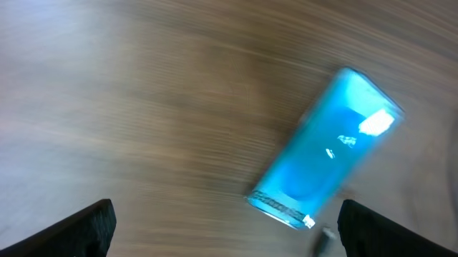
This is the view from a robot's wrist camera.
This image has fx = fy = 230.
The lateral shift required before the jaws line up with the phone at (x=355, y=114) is 4.3 inches to the right.
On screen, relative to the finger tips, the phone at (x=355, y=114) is higher.
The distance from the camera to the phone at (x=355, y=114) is 7.9 inches.
